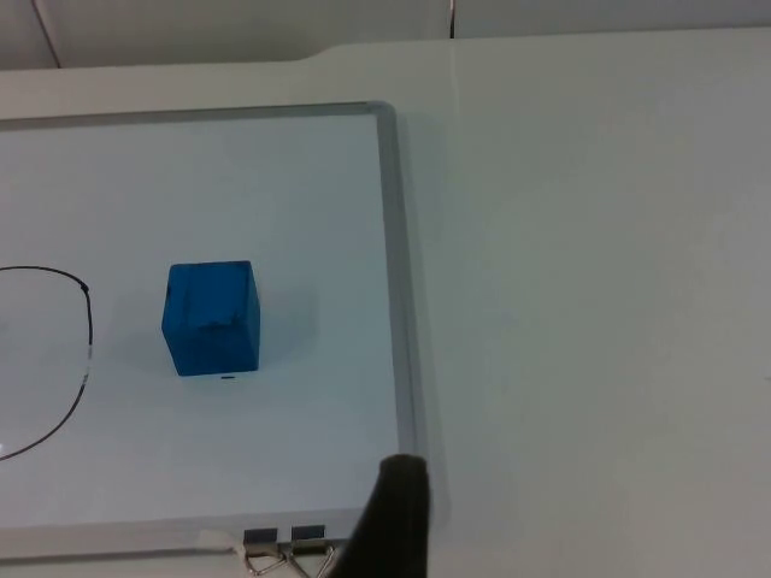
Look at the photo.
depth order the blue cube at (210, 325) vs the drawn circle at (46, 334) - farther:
the drawn circle
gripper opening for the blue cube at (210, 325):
5.8 cm
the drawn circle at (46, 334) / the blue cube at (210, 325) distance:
13.7 cm
